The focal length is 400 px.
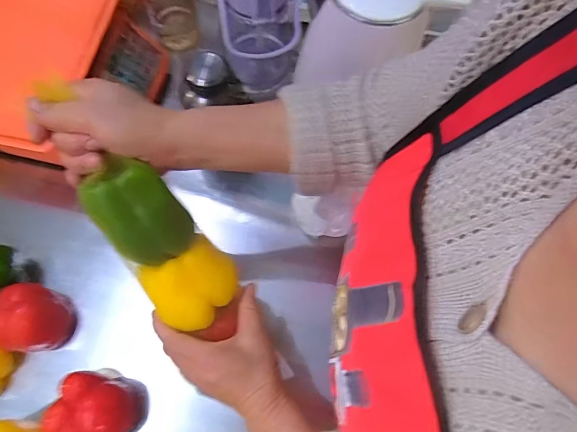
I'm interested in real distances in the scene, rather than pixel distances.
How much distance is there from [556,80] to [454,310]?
0.384ft

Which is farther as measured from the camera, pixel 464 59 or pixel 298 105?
pixel 298 105

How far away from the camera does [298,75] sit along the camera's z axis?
21.50 inches

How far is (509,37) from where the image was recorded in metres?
0.210

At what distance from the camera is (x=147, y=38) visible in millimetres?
610

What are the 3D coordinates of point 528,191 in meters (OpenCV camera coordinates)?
(0.109, -0.011, 0.190)

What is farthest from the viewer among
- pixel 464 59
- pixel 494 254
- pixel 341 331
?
pixel 341 331

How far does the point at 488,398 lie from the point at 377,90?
0.838ft

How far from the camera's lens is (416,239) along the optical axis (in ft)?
0.775

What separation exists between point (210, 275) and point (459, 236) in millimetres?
236

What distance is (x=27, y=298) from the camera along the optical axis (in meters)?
0.430

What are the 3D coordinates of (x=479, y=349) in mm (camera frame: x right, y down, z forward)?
(91, 64, 194)

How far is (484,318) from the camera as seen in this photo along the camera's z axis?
0.636 feet

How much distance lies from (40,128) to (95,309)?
28.9 cm

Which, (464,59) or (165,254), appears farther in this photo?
(165,254)

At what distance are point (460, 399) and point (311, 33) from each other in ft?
1.421

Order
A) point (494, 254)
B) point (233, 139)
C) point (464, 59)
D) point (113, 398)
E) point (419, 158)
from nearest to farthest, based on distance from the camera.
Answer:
point (494, 254)
point (464, 59)
point (419, 158)
point (233, 139)
point (113, 398)

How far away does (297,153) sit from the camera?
35.7 centimetres

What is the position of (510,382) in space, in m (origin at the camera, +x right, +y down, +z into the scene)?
(0.098, 0.074, 0.180)

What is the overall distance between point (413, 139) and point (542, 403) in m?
0.161

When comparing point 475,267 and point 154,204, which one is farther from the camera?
point 154,204

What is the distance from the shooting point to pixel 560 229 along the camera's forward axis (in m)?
0.179

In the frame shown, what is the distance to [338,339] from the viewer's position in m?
0.319
